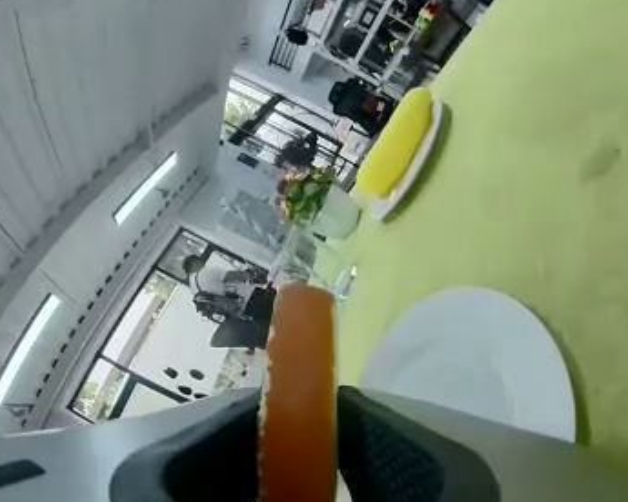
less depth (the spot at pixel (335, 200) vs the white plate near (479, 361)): the white plate near (479, 361)
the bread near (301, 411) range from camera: 84 mm
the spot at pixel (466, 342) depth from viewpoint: 126 mm
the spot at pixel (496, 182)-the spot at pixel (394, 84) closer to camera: the spot at pixel (496, 182)
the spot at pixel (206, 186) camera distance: 4843 mm
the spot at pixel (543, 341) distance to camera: 88 mm
